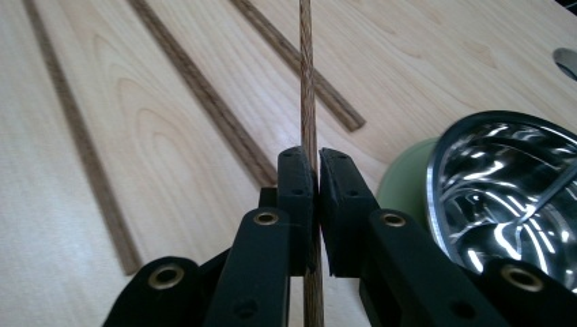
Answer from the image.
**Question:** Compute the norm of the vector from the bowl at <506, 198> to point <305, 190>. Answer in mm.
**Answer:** 168

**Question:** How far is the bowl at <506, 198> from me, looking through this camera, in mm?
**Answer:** 183

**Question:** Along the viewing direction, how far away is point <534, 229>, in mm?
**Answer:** 176

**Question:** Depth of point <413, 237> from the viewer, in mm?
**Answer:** 66

